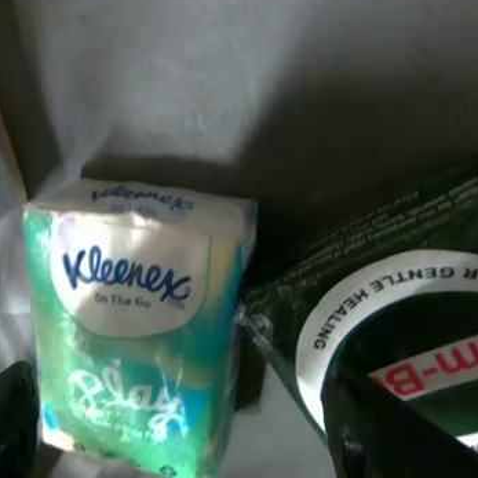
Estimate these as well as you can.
* **fingertip-to-Kleenex pack at (139, 306) lateral offset:** 7 millimeters left
* **Own-frame vertical gripper shift toward the Kleenex pack at (139, 306):** up
* **forward distance from the jaw tips along the tool axis to the Kleenex pack at (139, 306):** 9 millimeters
